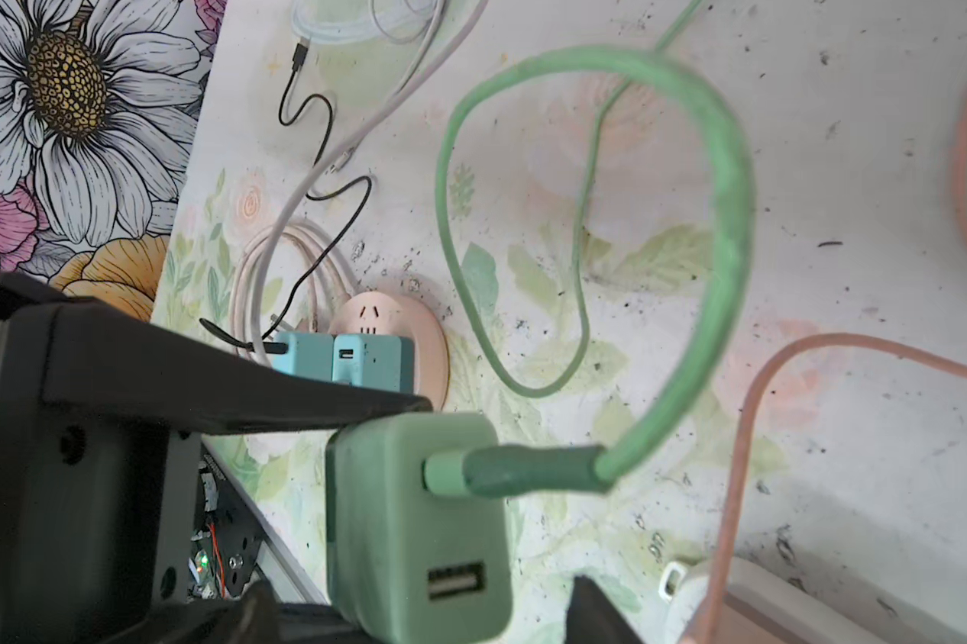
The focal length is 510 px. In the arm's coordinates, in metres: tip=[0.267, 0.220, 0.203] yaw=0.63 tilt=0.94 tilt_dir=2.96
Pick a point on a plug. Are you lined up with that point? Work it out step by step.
Plug: at (416, 549)
Going straight down, the gripper lands at: (414, 607)
Gap right in the picture ≈ 0.003 m
Gap up in the picture ≈ 0.010 m
Picture right, in the arm's axes = (cos(yaw), sin(yaw)) = (cos(0.63), sin(0.63)) = (0.808, 0.589)
Picture up, in the arm's axes = (-sin(yaw), cos(yaw)) = (-0.589, 0.808)
Move = gap right * picture right + gap up * picture up = 0.003 * (0.808, 0.589) + 0.010 * (-0.589, 0.808) = (-0.003, 0.010) m
New position = tip + move = (0.267, 0.220) + (-0.003, 0.010) = (0.264, 0.230) m
Length of the move = sqrt((-0.003)^2 + 0.010^2) = 0.010 m
Lined up (within 0.02 m)? 0.010 < 0.02, so yes
